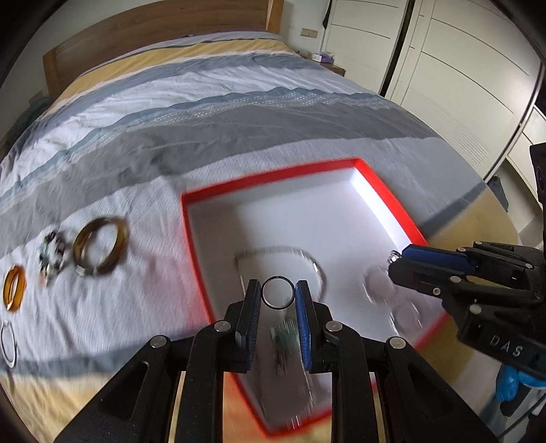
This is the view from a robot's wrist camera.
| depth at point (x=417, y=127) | 44.5 cm. |
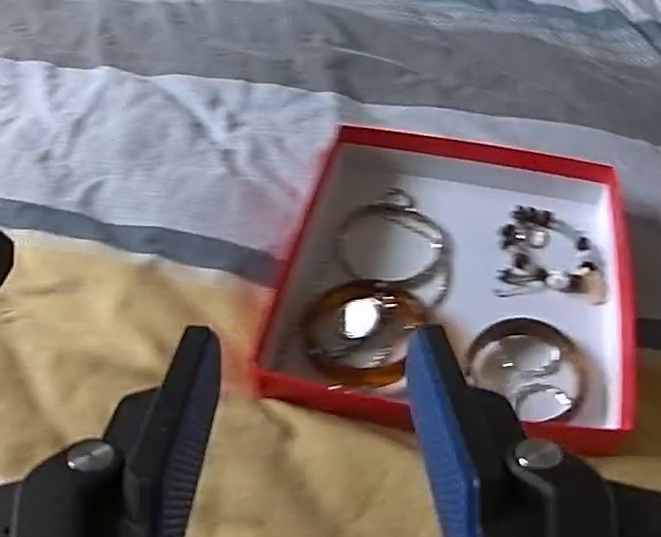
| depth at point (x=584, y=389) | 32.8 cm. |
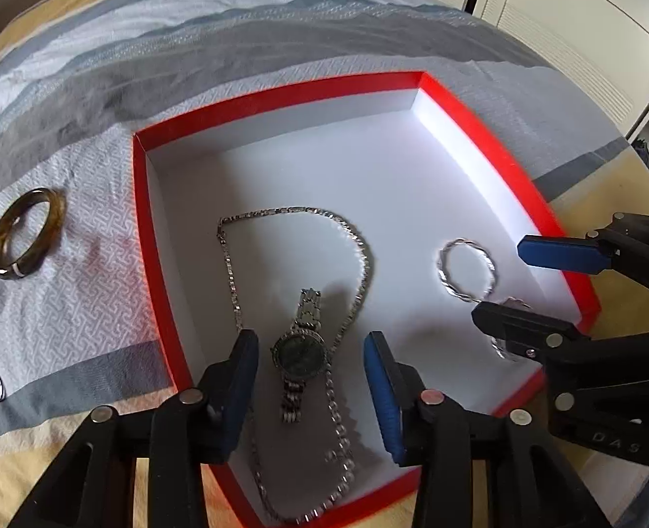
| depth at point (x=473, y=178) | 19.0 cm. |
